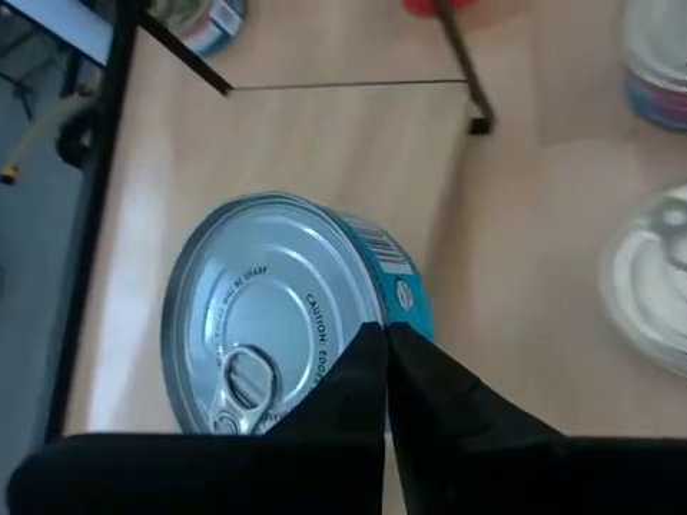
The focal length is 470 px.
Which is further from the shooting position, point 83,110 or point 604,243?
point 83,110

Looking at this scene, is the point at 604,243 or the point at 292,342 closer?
the point at 292,342

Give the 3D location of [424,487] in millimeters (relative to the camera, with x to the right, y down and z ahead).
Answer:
(14, 39, 78)

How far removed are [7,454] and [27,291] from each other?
694 millimetres

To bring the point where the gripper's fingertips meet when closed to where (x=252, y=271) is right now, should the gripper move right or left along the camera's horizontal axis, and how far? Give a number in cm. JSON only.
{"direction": "left", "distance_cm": 3.7}

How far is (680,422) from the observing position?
0.201 m

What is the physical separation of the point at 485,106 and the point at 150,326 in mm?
312

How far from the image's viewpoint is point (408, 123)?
26.6 centimetres

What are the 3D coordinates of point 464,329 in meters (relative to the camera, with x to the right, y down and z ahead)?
(0.068, 0.041, 0.261)

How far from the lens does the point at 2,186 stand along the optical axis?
2487 mm

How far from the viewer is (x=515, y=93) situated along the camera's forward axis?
28.5 cm

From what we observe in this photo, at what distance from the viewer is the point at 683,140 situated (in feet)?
0.759

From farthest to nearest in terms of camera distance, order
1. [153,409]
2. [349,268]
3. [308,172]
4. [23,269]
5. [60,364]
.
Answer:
[23,269]
[60,364]
[153,409]
[308,172]
[349,268]

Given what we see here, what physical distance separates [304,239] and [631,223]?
15.9 centimetres

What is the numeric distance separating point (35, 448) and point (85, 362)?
0.082 m

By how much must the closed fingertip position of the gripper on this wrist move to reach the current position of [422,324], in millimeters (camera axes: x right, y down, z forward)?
(10, -3, 13)

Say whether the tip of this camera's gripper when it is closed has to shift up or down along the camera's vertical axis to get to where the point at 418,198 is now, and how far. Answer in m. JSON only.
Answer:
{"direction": "up", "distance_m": 0.052}

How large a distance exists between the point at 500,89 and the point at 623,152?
0.084 m

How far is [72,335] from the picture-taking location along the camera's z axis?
1.437ft

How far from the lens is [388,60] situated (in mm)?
343

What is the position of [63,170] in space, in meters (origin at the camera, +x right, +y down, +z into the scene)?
(-1.339, -0.414, 2.214)

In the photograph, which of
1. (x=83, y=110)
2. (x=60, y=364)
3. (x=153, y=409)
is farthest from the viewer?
(x=83, y=110)

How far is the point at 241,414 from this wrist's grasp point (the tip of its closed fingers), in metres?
0.048

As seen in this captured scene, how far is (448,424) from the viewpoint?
63 millimetres

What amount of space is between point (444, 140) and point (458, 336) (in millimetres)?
109

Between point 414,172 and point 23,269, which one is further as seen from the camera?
point 23,269

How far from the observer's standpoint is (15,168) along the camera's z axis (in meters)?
2.470
